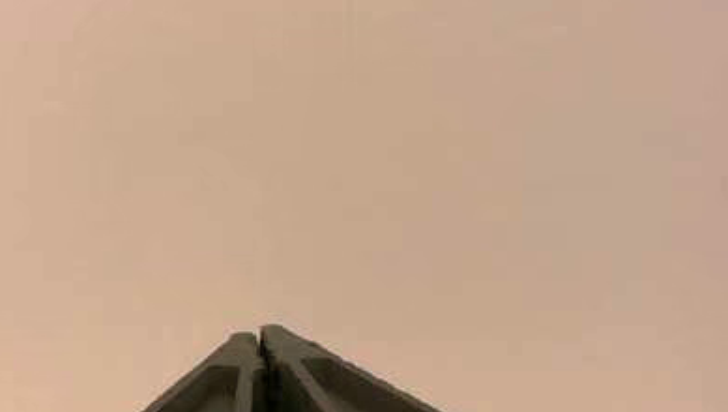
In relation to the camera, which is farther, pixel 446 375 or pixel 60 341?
pixel 446 375

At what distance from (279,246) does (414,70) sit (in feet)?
0.475

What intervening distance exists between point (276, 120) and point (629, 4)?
0.232 m

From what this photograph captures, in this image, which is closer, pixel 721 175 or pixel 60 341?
pixel 60 341

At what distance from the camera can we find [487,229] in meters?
0.574

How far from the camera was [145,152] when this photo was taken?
20.32 inches

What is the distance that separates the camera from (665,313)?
2.056 ft

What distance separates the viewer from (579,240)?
0.592m

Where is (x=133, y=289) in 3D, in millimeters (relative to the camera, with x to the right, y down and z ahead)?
(-160, 58, 544)

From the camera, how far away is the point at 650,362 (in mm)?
638

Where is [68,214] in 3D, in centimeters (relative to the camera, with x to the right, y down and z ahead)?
(-19.8, 0.6, 51.9)

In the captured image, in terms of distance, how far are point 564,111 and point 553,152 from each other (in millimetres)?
28

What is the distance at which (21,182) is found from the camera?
50.6 centimetres

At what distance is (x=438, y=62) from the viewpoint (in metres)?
0.532

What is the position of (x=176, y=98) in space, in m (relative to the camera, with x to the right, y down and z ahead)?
(-0.120, -0.069, 0.509)

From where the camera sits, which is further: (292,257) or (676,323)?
(676,323)

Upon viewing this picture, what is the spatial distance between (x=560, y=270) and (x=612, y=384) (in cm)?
10.7

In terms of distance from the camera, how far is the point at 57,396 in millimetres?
557

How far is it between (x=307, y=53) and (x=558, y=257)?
22.6 centimetres

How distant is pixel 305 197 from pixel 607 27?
0.217m

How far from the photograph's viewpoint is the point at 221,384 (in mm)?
91
